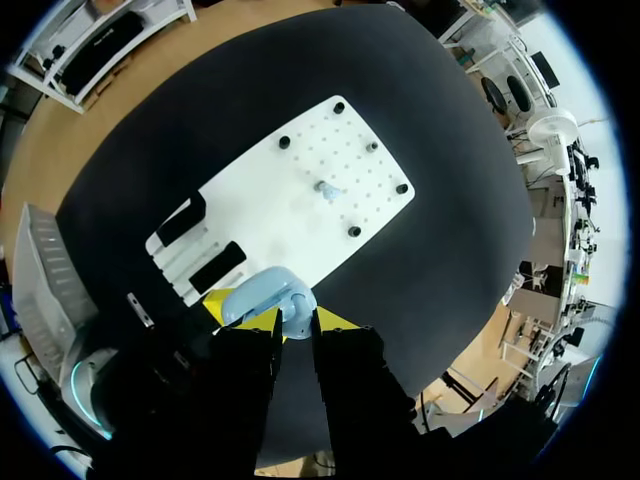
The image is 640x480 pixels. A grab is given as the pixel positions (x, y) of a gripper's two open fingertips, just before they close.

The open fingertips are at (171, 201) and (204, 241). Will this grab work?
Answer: Yes

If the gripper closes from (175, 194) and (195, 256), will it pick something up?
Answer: Yes

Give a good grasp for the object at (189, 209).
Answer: [[176, 204], [199, 236]]

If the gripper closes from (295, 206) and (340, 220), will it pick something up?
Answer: No

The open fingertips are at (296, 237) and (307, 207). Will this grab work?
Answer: No

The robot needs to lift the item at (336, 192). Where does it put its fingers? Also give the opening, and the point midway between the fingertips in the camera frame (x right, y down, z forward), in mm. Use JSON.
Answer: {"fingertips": [[316, 210], [331, 180]], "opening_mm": 35, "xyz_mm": [18, -39, 214]}

